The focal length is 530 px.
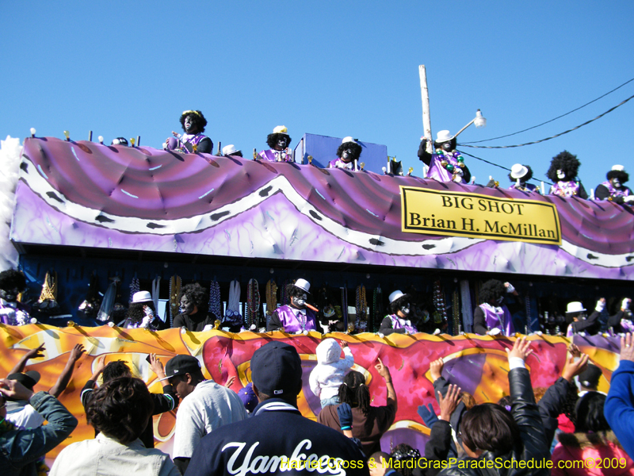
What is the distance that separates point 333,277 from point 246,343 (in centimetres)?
361

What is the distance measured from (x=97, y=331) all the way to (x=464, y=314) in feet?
20.9

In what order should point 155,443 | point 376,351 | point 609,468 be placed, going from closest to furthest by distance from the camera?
1. point 609,468
2. point 155,443
3. point 376,351

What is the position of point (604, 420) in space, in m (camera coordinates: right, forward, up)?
(1.67, 3.07, -1.06)

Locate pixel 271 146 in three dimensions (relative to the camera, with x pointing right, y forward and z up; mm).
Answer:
(-864, 10008, 1736)

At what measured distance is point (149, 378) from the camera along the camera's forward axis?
17.2ft

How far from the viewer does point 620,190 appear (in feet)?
37.4

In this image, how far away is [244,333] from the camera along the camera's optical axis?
5.66 metres

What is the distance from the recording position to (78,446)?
2.28 meters

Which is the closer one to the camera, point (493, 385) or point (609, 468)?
point (609, 468)

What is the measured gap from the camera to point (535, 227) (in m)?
9.59

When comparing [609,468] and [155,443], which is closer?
[609,468]

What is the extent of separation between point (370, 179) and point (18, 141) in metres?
5.33

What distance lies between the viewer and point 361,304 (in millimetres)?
9031

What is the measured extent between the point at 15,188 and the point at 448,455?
22.5 ft

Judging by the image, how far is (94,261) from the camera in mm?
7934

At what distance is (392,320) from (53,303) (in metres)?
4.68

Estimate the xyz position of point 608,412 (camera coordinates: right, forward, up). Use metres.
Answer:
(1.43, 2.59, -0.85)

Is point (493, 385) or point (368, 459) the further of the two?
point (493, 385)

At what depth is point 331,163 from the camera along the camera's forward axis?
9.73 metres

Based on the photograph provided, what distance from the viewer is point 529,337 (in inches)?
262

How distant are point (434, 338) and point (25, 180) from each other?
5.71m

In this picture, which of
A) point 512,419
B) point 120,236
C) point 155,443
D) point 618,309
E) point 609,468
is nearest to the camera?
point 512,419
